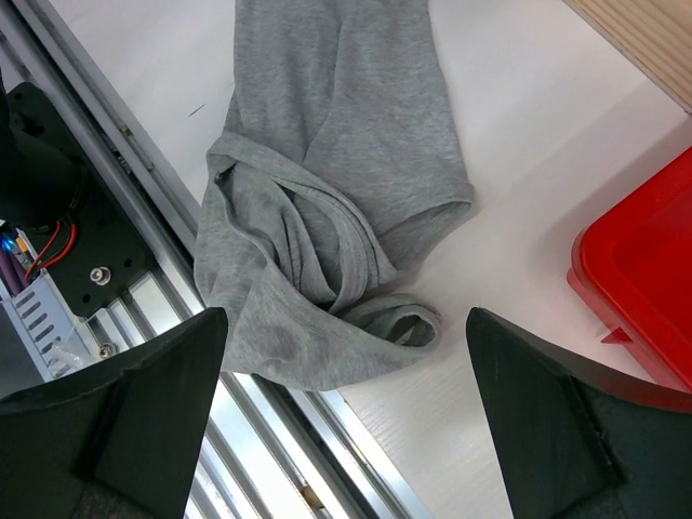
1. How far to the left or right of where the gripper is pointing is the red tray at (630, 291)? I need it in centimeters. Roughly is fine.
Right 13 centimeters.
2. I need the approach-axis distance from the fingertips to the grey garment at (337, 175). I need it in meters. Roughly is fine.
About 0.14 meters.
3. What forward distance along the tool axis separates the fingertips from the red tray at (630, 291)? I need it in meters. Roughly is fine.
About 0.03 meters.
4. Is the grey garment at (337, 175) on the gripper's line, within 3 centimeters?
No.
